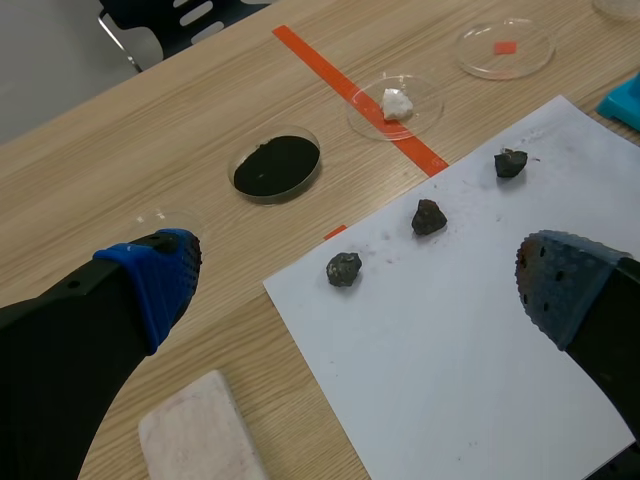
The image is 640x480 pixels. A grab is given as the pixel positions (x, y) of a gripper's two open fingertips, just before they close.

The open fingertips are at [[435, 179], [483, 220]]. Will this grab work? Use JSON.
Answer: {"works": false, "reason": "misses"}

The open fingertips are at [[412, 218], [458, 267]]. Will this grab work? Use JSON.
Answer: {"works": false, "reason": "slips"}

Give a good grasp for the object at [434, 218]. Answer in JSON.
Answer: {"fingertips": [[406, 198], [450, 241]]}

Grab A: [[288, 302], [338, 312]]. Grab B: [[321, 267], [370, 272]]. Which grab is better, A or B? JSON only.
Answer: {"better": "B", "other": "misses"}

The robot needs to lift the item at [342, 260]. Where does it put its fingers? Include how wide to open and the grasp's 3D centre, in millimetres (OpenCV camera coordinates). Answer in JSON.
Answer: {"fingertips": [[314, 284], [376, 262]], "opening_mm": 48, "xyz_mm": [16, 19, 291]}

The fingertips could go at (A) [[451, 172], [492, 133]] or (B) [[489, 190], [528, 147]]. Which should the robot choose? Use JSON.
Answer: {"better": "B", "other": "misses"}

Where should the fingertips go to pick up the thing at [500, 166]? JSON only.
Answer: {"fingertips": [[483, 174], [537, 165]]}

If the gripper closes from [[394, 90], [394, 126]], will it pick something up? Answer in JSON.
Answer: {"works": true}

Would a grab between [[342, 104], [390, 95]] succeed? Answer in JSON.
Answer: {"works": false, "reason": "finger_hits_object"}

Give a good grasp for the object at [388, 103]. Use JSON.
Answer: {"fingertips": [[371, 110], [422, 104]]}

